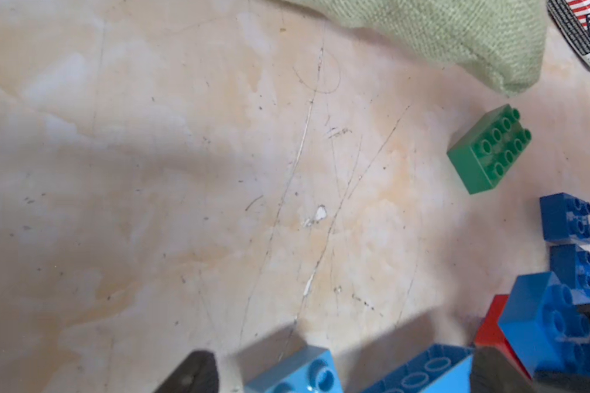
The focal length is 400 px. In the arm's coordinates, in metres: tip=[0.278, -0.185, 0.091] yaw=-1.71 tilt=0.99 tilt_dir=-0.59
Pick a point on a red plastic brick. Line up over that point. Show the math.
Red plastic brick: pixel (493, 334)
Going straight down, the gripper lands at: (230, 348)
Gap right in the image ≈ 0.121 m
Gap up in the image ≈ 0.003 m
Image right, in the arm's axes = (cos(yaw), sin(yaw)) = (cos(-1.71), sin(-1.71)) = (-0.139, -0.990)
Image up, in the arm's axes = (-sin(yaw), cos(yaw)) = (0.990, -0.139)
Move = gap right × image right + gap up × image up = 0.121 × (-0.139, -0.990) + 0.003 × (0.990, -0.139) = (-0.014, -0.120) m
Goal = tip + move = (0.278, -0.185) + (-0.014, -0.120) = (0.264, -0.305) m
Length of the move = √((-0.014)² + (-0.120)²) = 0.121 m
Lined up to begin with (within 0.02 m)? 0.121 ≥ 0.02, so no
